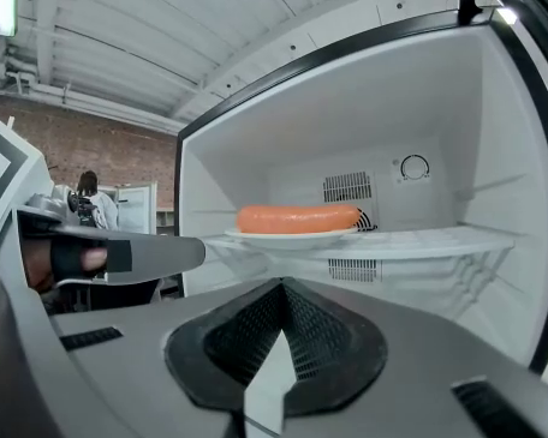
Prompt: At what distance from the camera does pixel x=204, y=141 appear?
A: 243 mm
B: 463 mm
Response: A

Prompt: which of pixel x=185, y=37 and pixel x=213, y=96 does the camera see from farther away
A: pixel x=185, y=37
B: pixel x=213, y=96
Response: B

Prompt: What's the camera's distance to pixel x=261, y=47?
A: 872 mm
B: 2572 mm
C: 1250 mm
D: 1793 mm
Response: C

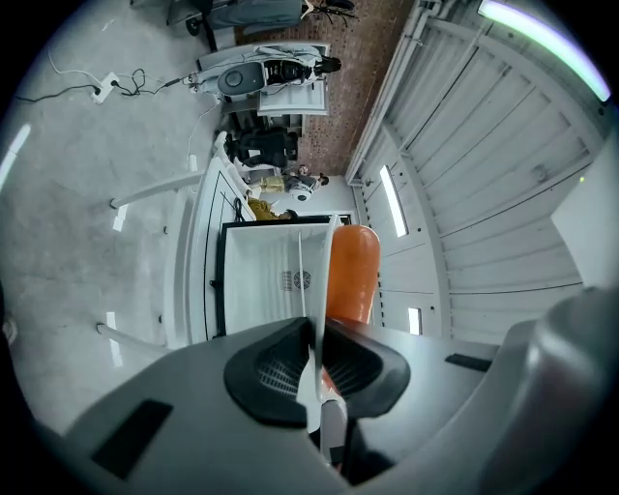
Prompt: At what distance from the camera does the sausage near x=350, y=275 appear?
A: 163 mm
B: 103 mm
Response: B

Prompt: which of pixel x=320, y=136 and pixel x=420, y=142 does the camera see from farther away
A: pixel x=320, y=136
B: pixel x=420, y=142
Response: A

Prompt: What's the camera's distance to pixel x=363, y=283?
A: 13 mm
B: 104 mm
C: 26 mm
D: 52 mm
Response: B

